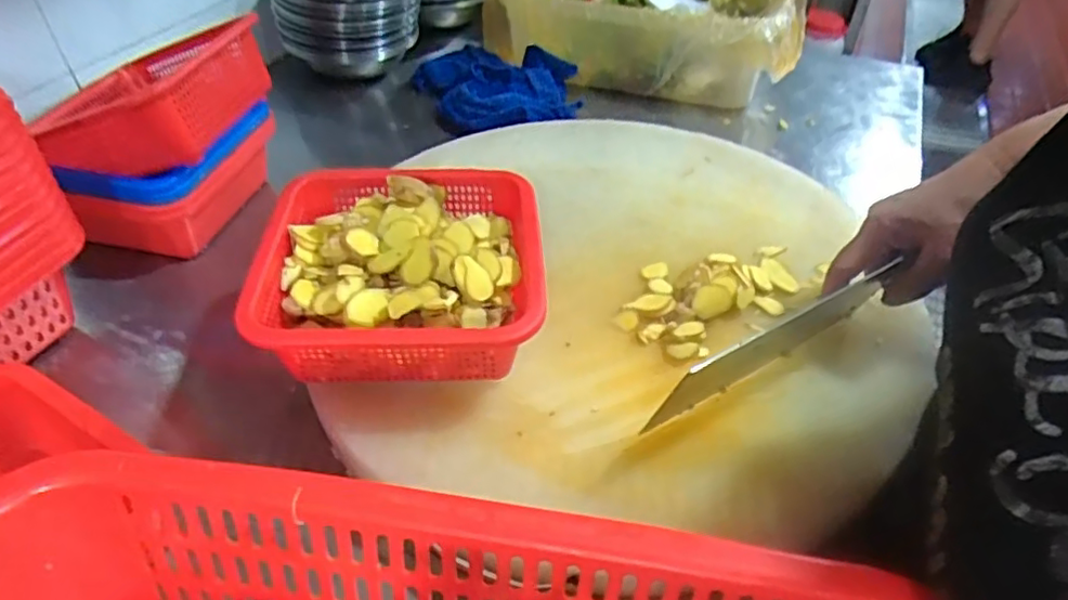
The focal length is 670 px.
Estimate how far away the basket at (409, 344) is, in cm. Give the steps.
Opposite edges: (237, 299), (546, 297)
True size ≈ 21.3 cm
Size in pixels = √((546 - 237)² + (299 - 297)²) = 309 px
Depth = focal length · true size / size in pixels = 670 · 21.3 / 309 = 46.2 cm
